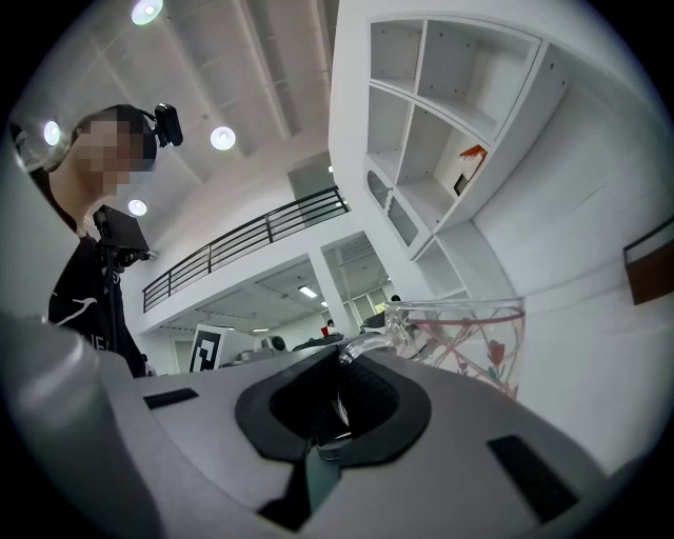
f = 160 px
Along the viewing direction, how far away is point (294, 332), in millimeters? 6042mm
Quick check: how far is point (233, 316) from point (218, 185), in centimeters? 365.2cm
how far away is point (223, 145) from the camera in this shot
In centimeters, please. 238.1cm
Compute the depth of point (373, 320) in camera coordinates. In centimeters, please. 143.0cm
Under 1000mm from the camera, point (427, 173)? Yes
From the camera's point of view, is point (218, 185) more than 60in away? Yes
